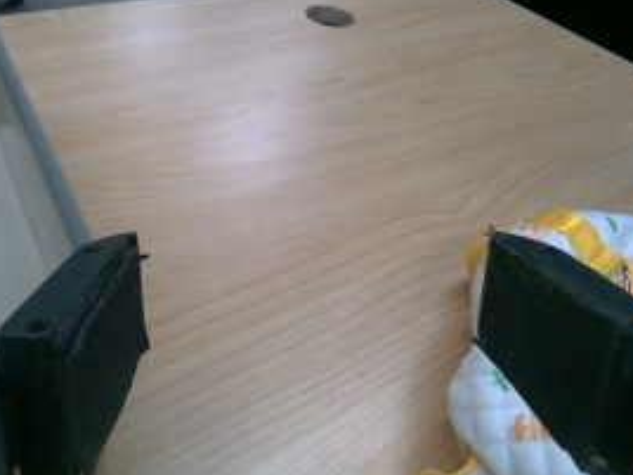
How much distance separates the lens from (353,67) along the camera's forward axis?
43.9 cm

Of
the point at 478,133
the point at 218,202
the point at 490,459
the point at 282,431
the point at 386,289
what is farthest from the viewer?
the point at 478,133

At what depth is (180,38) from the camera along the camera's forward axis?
0.421 meters

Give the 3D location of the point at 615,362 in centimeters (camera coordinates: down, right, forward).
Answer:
(1.7, 3.9, 7.2)

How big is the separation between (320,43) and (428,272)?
0.867 ft

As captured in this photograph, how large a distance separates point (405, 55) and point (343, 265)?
0.272 m

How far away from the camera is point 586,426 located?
77 mm

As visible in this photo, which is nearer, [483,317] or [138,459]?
[483,317]

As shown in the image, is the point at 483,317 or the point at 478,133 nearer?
the point at 483,317

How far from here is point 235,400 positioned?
212 millimetres

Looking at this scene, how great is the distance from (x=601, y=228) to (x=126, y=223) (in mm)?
232

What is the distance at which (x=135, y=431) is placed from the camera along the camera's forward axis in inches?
7.66

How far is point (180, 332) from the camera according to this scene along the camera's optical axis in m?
0.230

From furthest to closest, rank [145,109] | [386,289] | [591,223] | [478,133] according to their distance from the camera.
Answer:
[478,133] > [145,109] > [386,289] > [591,223]

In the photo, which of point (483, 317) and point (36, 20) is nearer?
point (483, 317)

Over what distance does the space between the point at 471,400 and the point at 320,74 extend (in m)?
0.304

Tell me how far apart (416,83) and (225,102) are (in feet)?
0.551

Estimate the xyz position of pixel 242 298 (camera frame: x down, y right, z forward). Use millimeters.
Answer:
(30, -37, 249)

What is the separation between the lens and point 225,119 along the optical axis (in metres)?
0.352

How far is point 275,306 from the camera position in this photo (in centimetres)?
25.0

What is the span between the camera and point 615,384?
7.2cm

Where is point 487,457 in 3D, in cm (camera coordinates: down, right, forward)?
(7.5, 5.8, 18.2)
